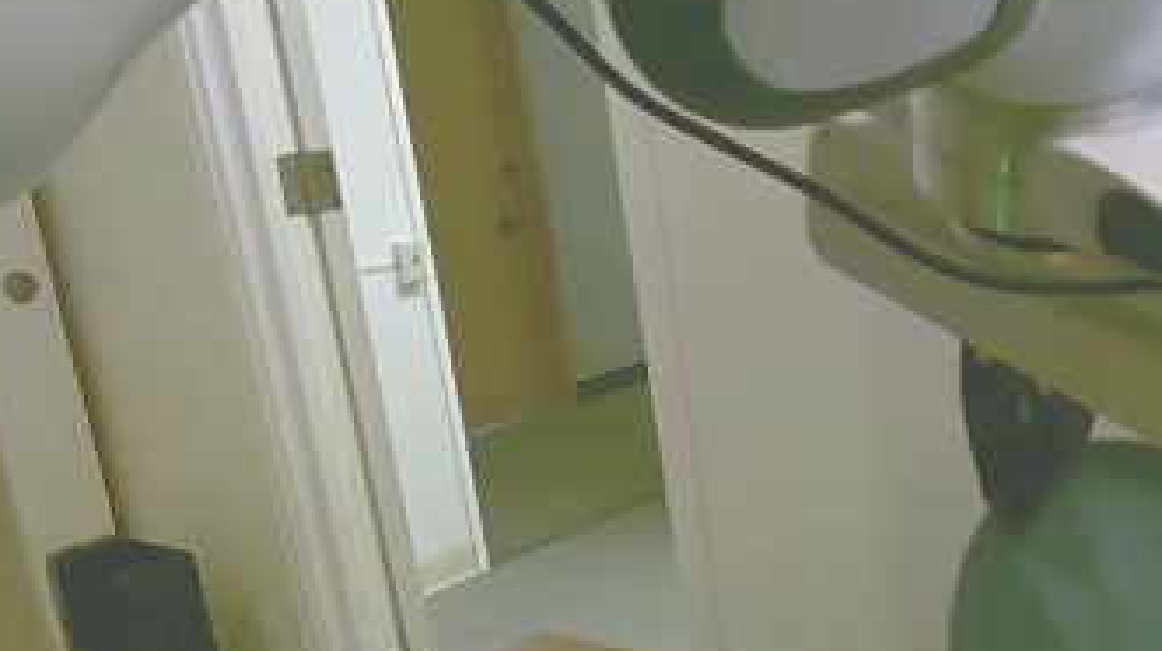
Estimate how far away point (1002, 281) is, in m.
0.467
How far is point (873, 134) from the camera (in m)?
0.473
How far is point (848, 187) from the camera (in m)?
0.499
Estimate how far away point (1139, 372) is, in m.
0.444
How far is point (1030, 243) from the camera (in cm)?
43.3
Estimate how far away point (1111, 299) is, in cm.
43.8
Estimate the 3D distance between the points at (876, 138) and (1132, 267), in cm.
11.0
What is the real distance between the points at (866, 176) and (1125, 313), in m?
0.110
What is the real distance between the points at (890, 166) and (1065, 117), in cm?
9.8
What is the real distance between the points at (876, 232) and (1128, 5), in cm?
15.0
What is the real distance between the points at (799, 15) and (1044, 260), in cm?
15.2
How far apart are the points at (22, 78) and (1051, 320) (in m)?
0.308
